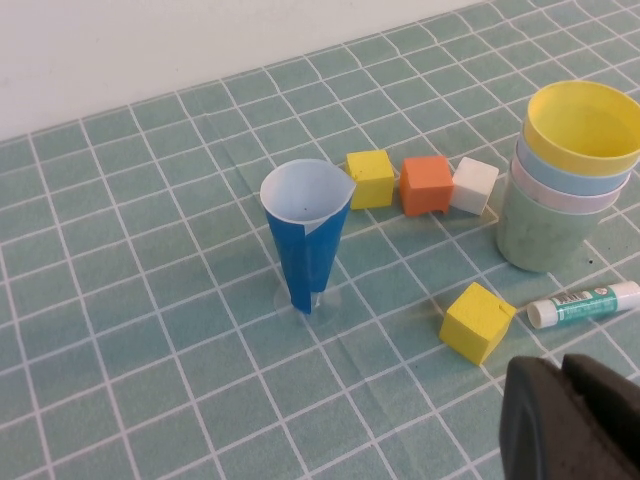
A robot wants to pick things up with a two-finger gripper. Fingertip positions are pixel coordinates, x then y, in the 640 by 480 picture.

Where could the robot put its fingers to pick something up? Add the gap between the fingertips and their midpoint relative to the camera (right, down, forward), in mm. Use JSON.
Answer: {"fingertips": [[439, 308], [509, 355]], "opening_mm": 58, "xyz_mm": [109, 61, 438]}

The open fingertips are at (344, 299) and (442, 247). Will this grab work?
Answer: No

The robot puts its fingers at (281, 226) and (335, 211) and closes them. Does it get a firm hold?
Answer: No

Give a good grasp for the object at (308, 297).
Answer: [[246, 221], [371, 220]]

